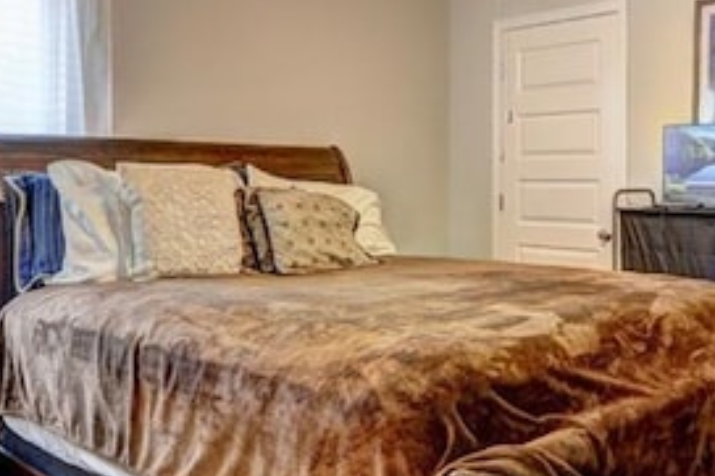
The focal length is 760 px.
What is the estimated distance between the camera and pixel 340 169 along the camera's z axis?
4.33 metres

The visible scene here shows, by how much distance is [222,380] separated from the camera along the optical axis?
1.76 metres

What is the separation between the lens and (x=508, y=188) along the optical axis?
4.77 metres

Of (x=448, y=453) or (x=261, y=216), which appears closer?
(x=448, y=453)

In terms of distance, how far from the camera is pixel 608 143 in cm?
417

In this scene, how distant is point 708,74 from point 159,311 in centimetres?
293

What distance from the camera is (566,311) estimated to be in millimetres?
1854

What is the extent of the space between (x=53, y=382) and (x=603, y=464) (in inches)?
64.6

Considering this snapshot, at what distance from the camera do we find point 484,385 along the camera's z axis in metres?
1.49

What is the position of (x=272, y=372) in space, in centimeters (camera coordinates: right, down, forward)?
(-16, 27, 165)

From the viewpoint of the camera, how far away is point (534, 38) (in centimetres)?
453

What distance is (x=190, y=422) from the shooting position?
1.83m

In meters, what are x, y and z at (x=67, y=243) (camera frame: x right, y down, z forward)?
(-1.00, 0.00, 2.97)

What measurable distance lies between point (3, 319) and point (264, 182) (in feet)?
3.98

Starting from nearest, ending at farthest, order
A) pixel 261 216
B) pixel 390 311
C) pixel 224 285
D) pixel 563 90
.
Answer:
pixel 390 311, pixel 224 285, pixel 261 216, pixel 563 90

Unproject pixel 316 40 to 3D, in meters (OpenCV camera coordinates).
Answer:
(-0.21, -1.13, 4.39)

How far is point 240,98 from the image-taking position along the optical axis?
4106 millimetres

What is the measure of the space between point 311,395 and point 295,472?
0.14m

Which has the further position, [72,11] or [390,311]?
[72,11]

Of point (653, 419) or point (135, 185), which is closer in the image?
point (653, 419)

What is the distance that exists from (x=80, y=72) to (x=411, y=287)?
194 centimetres

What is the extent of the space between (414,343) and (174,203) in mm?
1798

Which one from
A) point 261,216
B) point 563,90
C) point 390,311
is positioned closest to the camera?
point 390,311
